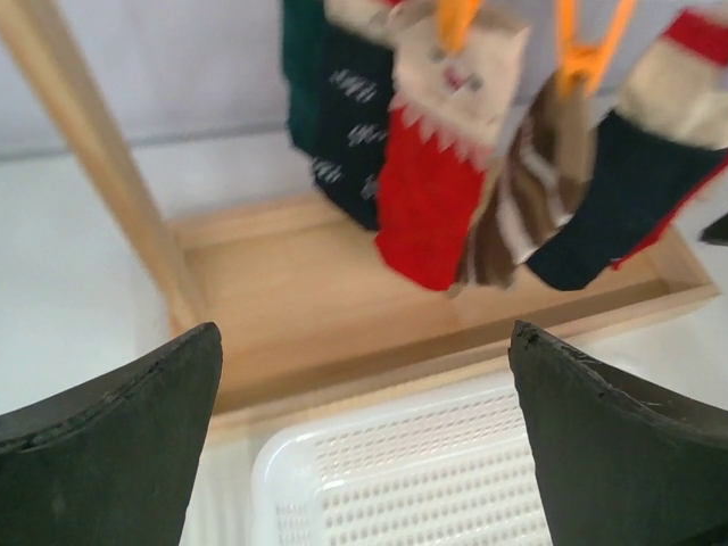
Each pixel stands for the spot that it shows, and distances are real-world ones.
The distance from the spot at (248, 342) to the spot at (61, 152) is 0.37 m.
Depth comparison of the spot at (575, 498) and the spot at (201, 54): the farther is the spot at (201, 54).
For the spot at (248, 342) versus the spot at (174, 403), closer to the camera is the spot at (174, 403).
